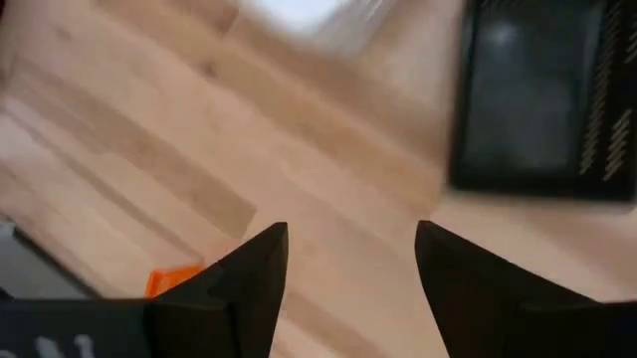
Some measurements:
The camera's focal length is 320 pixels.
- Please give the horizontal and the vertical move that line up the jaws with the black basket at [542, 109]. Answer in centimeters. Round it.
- Shift 16 centimetres to the right and 2 centimetres up.
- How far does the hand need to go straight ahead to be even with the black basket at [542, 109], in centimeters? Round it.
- About 16 centimetres, forward only.
